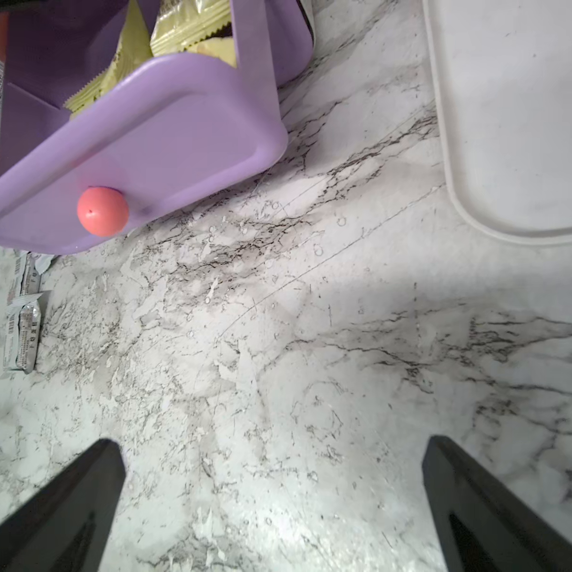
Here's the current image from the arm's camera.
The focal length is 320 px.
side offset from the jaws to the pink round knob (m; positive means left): 0.084
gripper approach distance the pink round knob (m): 0.091
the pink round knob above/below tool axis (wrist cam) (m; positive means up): 0.045
